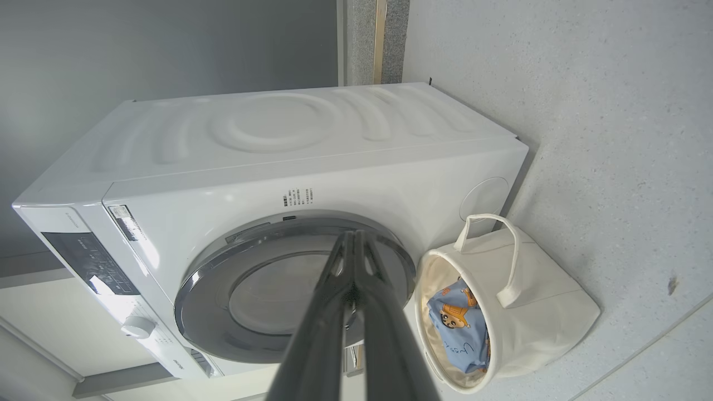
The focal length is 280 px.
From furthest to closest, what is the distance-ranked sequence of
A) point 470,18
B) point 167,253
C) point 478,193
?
point 470,18, point 478,193, point 167,253

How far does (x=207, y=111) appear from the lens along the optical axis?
0.59 metres

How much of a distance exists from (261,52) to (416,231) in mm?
812

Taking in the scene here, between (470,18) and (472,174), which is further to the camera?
(470,18)

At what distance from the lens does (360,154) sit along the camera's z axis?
47.9cm

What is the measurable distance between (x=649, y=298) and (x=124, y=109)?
101.4cm

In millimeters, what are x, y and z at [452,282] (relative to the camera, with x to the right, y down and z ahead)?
(224, 189, 621)

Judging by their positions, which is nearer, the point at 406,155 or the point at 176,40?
the point at 406,155

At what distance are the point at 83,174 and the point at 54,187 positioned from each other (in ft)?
0.13

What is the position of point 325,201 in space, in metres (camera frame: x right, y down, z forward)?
(-0.046, 0.004, 0.457)

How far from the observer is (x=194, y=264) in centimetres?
44.8

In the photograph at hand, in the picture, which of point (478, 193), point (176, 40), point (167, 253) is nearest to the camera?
point (167, 253)

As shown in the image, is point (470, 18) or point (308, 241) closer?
point (308, 241)

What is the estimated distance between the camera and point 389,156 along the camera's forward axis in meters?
0.48

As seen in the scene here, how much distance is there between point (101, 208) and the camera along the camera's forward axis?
1.205 ft

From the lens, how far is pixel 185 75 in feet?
2.97

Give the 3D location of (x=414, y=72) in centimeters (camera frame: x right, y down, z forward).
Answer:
(22.7, -46.9, 101.6)

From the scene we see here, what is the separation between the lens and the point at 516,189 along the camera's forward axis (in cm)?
59.1

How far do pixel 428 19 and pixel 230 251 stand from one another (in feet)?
3.03

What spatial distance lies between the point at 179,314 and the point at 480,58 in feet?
2.80

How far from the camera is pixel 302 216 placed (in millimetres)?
449

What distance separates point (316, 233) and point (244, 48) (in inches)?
31.30

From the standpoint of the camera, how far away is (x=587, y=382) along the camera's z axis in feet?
1.49
